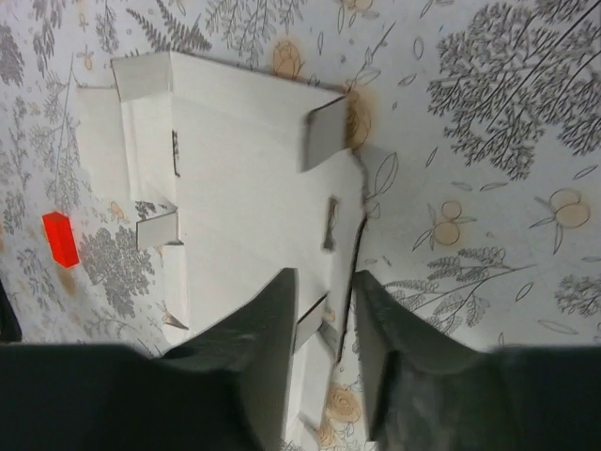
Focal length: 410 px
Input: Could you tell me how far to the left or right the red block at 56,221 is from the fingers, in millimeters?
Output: 254 millimeters to the left.
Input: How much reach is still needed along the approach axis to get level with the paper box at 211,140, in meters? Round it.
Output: 0.11 meters.
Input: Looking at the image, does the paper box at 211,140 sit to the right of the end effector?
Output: Nope.
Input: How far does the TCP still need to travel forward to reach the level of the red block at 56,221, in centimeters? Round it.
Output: 17 centimeters.
